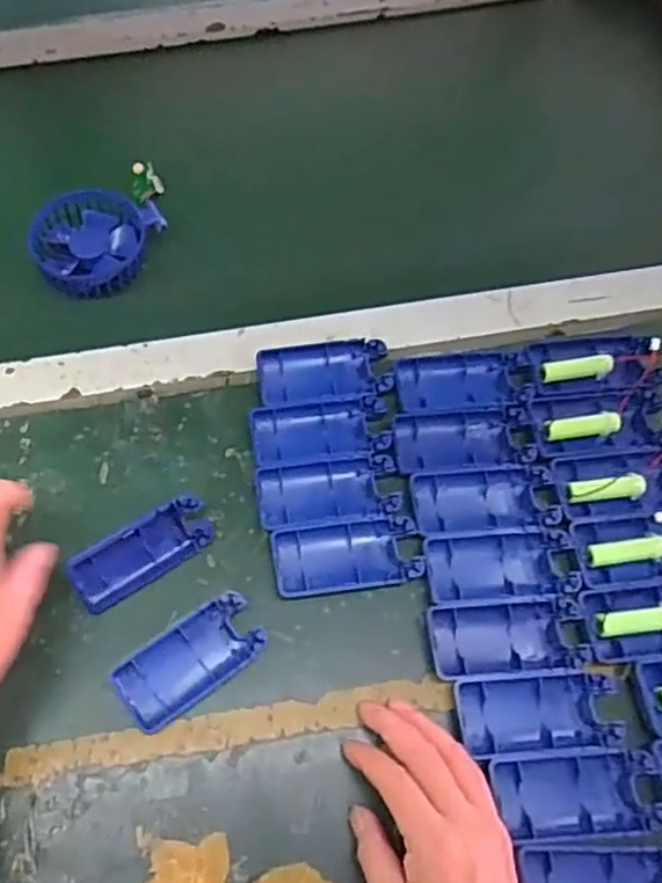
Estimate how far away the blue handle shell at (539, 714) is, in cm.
43.6
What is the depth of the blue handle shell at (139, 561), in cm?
47.4
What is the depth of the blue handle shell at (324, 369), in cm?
53.2
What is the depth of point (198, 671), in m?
0.442
